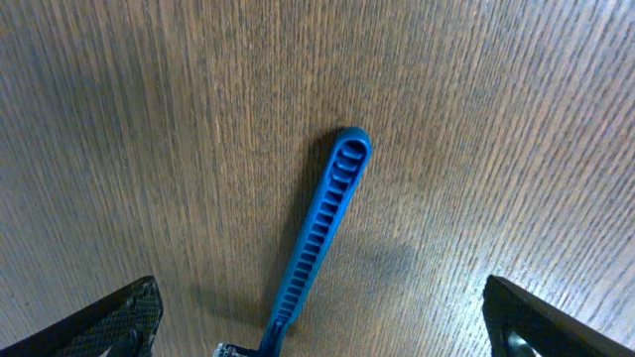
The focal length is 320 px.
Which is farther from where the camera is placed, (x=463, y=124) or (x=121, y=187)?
(x=121, y=187)

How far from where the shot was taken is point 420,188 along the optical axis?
0.357 feet

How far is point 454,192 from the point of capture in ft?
0.36

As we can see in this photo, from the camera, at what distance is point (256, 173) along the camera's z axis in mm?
111

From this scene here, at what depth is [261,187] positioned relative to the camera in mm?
114

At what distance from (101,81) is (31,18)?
2.4 centimetres

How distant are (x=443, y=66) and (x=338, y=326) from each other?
0.377ft

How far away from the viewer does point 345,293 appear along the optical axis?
13.4 cm

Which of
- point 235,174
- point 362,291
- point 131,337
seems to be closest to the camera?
point 131,337

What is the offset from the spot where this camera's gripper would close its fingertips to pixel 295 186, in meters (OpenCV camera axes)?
(-0.007, -0.032, 0.018)

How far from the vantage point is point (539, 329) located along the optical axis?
0.07m

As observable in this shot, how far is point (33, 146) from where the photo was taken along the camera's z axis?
0.373ft

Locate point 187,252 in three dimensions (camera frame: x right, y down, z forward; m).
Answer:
(-0.052, 0.031, 0.131)

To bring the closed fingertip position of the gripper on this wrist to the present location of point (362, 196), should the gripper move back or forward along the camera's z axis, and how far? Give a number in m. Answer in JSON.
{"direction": "forward", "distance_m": 0.017}

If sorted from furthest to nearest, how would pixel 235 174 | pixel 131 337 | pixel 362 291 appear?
pixel 362 291 > pixel 235 174 > pixel 131 337

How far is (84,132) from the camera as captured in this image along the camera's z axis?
0.11 m

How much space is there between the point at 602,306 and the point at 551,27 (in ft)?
0.37

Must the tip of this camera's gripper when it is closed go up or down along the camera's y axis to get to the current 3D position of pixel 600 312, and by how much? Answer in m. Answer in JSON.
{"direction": "down", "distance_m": 0.019}

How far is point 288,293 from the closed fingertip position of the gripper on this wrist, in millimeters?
32

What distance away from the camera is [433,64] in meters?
0.09

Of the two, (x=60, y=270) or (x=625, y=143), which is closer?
(x=625, y=143)

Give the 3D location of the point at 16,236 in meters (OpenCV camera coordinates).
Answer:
(-0.127, 0.025, 0.135)

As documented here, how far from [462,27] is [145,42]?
0.09 m

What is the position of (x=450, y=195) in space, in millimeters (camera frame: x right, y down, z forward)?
(46, 6, 109)

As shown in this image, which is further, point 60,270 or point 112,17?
point 60,270

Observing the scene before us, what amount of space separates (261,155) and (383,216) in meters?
0.05

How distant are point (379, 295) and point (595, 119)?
0.311ft
